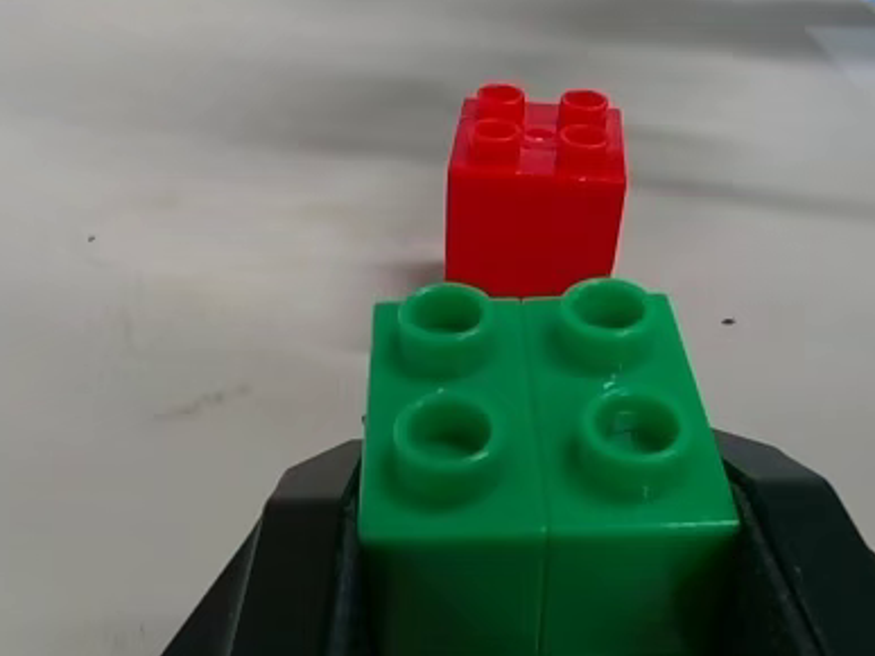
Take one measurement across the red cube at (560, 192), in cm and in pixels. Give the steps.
Real span: about 3.1 cm
Opposite edges: (447, 187), (623, 196)
Span in the image = sqrt((623 - 447)^2 + (196 - 187)^2) = 176 px
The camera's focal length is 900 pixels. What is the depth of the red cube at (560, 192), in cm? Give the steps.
Depth = focal length * real span / span in the image = 900 * 3.1 / 176 = 15.9 cm
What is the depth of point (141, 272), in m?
0.19
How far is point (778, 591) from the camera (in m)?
0.07
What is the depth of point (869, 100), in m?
0.28
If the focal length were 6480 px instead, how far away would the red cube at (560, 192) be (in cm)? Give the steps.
Depth = focal length * real span / span in the image = 6480 * 3.1 / 176 = 114.1 cm
